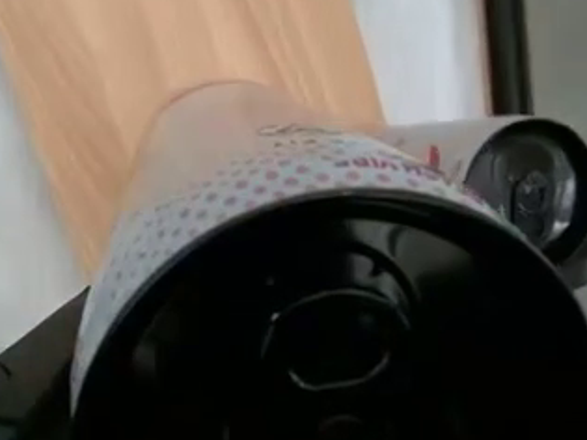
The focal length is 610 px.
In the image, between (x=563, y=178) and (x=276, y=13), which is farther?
(x=276, y=13)

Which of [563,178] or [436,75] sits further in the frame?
[436,75]

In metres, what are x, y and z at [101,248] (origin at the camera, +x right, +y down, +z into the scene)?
(-0.105, 0.016, 0.320)

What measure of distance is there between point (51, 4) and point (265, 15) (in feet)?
0.379

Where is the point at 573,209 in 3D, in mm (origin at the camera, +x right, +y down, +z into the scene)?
(97, -4, 225)

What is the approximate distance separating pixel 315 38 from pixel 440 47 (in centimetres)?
11.5

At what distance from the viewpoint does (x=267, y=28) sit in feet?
1.114

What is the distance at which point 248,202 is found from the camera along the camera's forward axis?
0.217 ft

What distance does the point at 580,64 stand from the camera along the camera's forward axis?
1483 millimetres

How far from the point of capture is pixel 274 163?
7.5cm

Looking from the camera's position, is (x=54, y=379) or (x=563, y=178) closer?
(x=54, y=379)

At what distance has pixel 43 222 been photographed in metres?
0.350

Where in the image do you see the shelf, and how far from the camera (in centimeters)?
(174, 51), 32.4 centimeters

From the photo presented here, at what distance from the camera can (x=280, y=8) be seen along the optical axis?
0.341m

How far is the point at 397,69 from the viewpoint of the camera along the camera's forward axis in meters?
0.415

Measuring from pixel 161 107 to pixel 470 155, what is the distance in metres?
0.177

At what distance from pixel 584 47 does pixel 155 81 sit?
1.412 meters

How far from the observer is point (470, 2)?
428 mm
